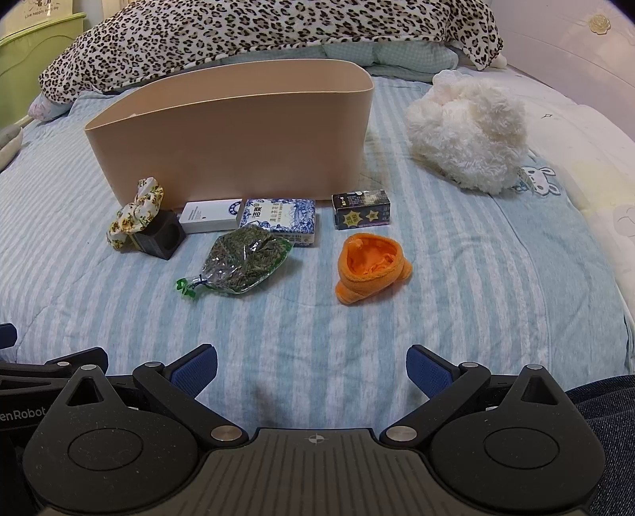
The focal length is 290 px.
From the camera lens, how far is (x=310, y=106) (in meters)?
0.195

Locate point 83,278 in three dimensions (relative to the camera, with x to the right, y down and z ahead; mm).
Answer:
(-225, -1, 225)

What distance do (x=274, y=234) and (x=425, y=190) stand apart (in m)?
0.183

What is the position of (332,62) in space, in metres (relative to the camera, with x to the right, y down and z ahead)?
(0.022, -0.277, 0.307)

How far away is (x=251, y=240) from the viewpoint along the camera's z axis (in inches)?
8.37

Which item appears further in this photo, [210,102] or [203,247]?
[203,247]

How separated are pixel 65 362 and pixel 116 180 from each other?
0.217m

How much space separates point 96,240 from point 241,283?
0.190 m

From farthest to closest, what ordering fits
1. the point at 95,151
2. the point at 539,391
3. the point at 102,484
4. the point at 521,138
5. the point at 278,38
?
the point at 278,38 > the point at 521,138 > the point at 95,151 > the point at 539,391 > the point at 102,484

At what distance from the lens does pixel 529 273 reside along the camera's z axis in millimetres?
229

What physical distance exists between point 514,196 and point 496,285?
0.177 meters

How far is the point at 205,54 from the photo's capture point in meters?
0.600

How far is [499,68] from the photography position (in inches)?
24.12

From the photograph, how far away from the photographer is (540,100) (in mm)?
446

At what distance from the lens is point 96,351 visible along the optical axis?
0.396ft

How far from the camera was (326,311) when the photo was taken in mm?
215

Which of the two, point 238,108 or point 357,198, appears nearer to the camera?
point 238,108

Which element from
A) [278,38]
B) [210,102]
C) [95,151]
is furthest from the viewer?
[278,38]

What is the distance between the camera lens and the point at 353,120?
8.35 inches

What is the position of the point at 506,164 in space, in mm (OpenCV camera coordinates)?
(219, -131, 270)

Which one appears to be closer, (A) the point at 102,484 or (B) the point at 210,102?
(A) the point at 102,484

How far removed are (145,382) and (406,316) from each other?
0.599ft

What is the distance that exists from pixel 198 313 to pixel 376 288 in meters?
0.132
